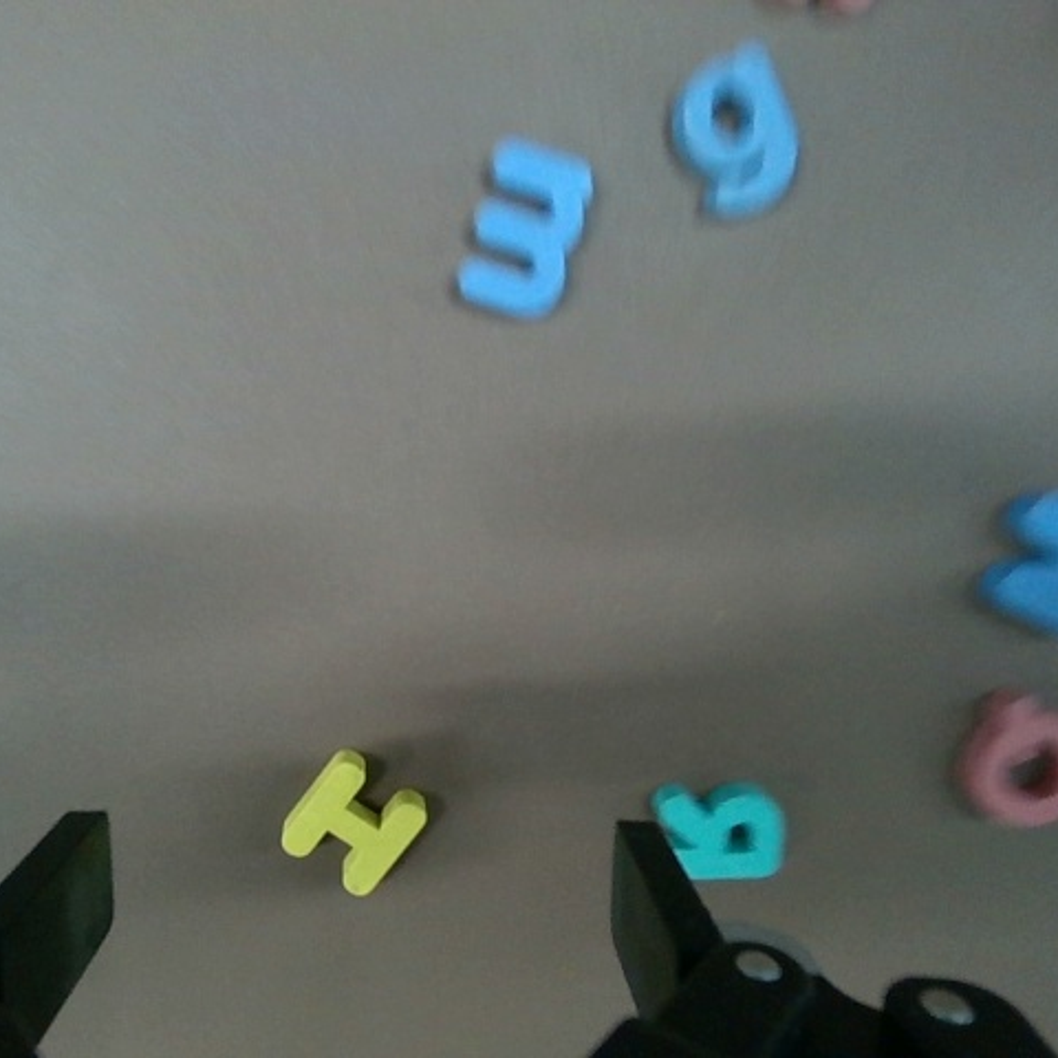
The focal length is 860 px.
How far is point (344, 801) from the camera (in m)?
0.228
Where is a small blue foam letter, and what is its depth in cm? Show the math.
Location: (735, 131)
Endpoints: (706, 62), (768, 208)
Span in pixels = sqrt((768 - 706)^2 + (208 - 62)^2) = 159 px
Physical span: about 3.8 cm
Distance = focal length * physical span / span in pixels = 860 * 3.8 / 159 = 20.6 cm
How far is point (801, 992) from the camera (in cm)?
10.0
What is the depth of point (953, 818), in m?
0.243
